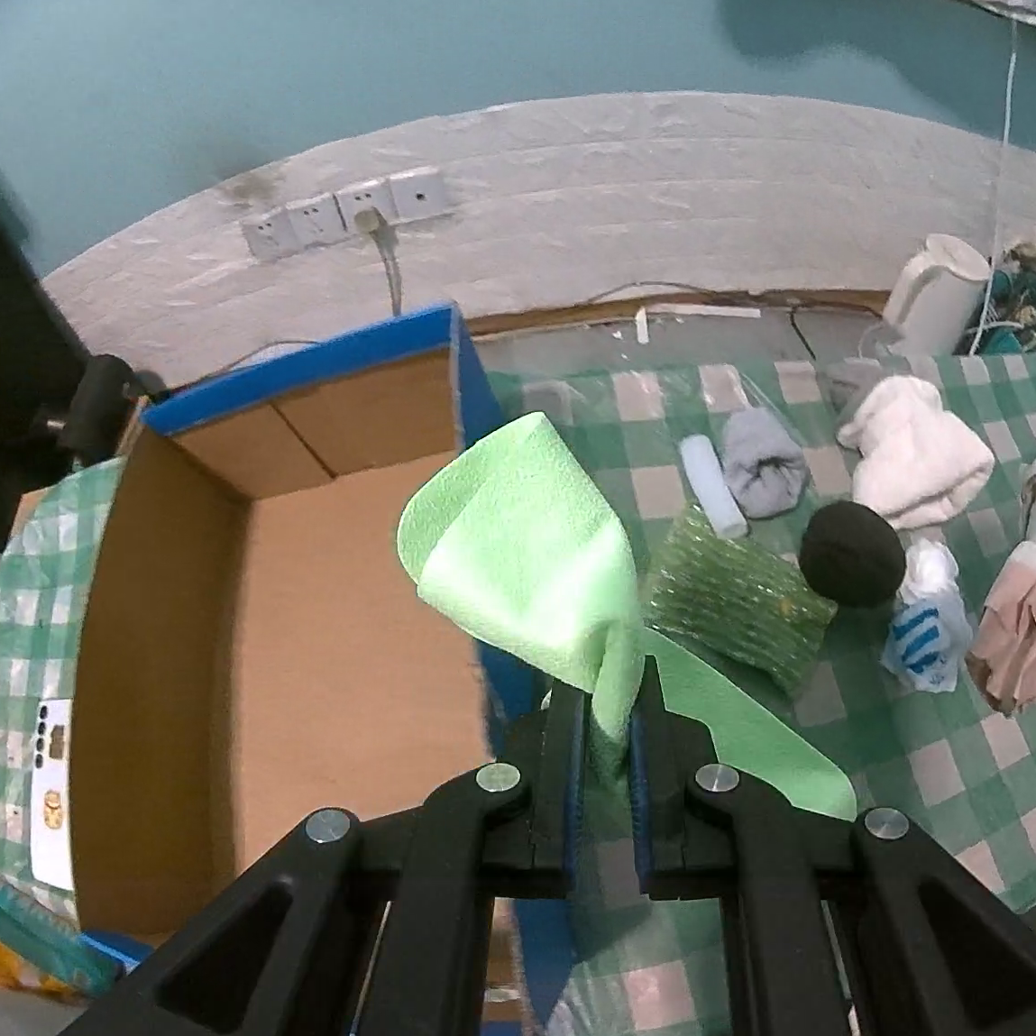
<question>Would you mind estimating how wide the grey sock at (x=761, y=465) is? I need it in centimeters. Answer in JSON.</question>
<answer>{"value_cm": 4.9}</answer>
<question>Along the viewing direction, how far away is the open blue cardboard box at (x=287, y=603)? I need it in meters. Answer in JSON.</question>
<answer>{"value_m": 0.304}</answer>
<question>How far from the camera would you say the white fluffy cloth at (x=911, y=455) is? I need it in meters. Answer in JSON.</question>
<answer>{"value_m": 0.288}</answer>
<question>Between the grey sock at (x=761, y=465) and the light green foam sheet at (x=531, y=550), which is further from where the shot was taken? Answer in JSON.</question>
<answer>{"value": "grey sock"}</answer>
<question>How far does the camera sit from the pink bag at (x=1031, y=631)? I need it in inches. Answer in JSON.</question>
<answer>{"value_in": 4.8}</answer>
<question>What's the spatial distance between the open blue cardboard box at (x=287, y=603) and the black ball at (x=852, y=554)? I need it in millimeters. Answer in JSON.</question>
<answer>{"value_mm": 334}</answer>
